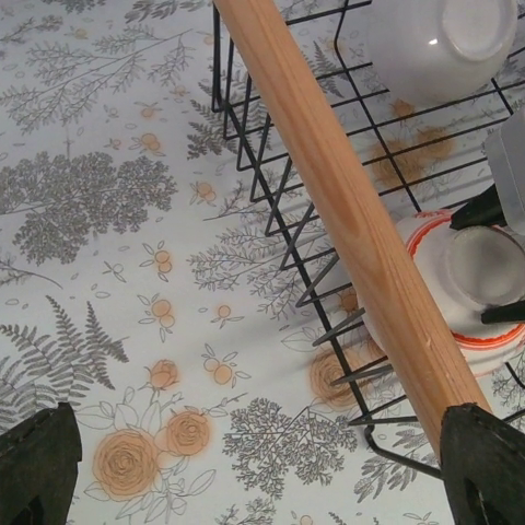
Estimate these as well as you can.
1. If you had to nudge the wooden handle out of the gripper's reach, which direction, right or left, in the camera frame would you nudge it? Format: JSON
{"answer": "right"}
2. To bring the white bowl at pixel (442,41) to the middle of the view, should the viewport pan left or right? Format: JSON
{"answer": "right"}
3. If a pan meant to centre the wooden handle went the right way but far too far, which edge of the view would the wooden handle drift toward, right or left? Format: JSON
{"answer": "left"}
